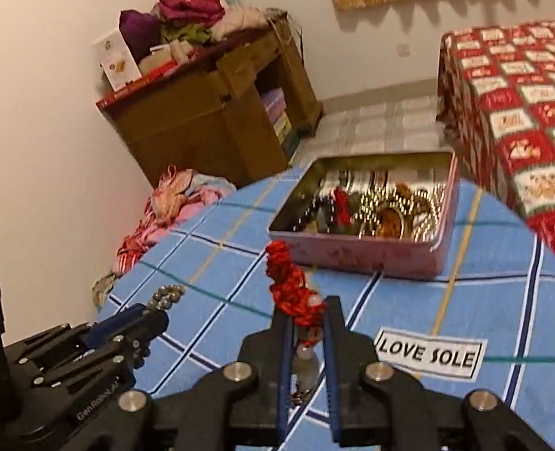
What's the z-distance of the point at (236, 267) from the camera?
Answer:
Looks like 0.441 metres.
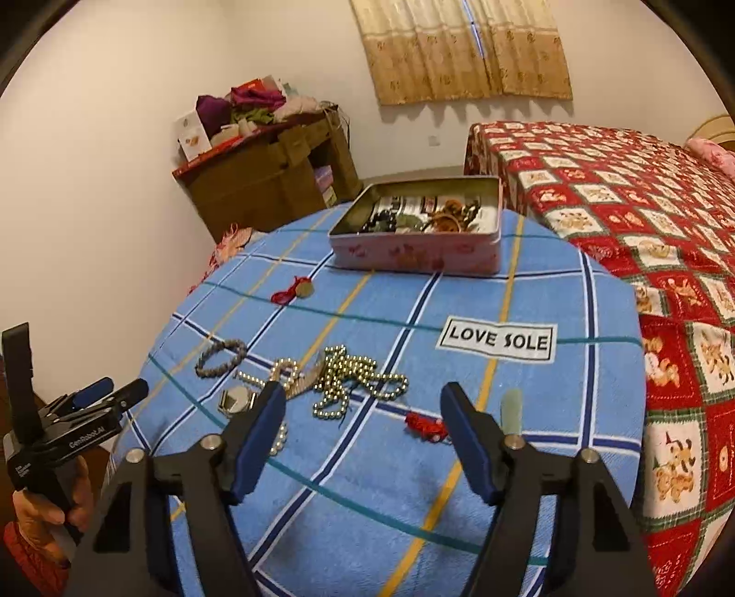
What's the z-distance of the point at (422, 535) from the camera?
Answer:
Looks like 0.118 metres.
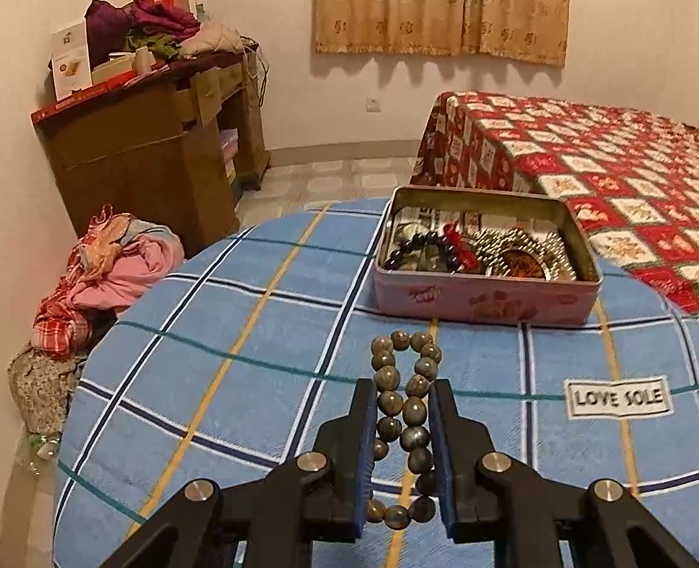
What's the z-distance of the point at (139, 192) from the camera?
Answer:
Looks like 1.076 metres.
